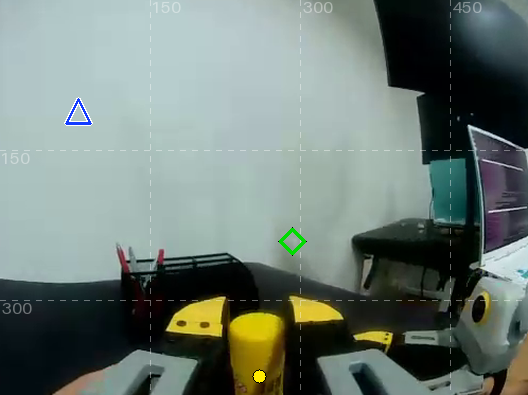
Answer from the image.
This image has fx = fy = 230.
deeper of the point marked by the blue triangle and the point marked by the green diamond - the point marked by the green diamond
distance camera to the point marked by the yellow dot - 9cm
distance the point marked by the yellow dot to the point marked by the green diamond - 79cm
